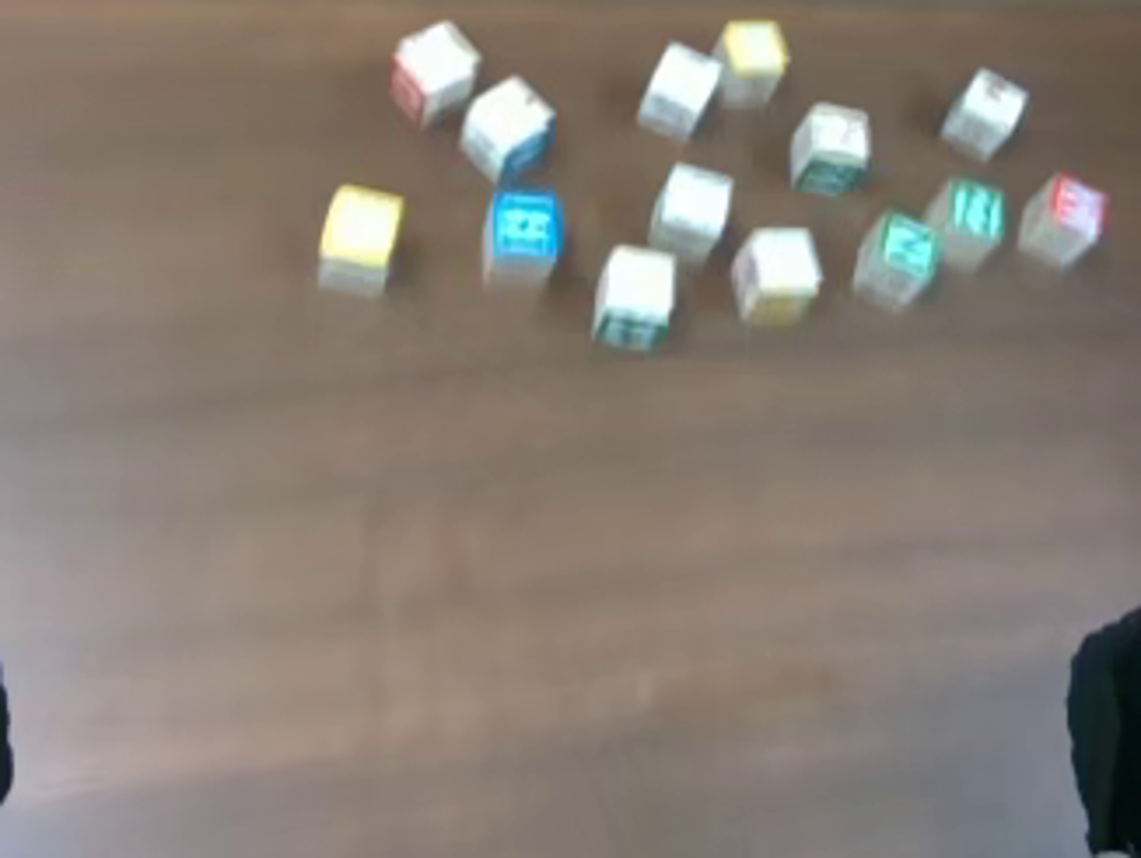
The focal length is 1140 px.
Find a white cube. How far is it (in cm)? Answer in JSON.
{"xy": [988, 110], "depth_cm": 61.7}
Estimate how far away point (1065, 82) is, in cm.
67.8
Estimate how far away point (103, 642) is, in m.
0.430
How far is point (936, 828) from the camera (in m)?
0.448
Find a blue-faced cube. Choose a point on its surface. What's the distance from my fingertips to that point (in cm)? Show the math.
Where the fingertips would meet: at (546, 666), depth ≈ 9.5 cm
Blue-faced cube: at (523, 246), depth ≈ 52.1 cm
Forward = object depth − fingertip depth = 52.1 − 9.5 = 42.6 cm
Right of the fingertips ≈ -1.5 cm
Down from the fingertips ≈ -4.1 cm
Total distance = √(forward² + right² + down²) = √(42.6² + (-1.5)² + (-4.1)²) = 42.8 cm
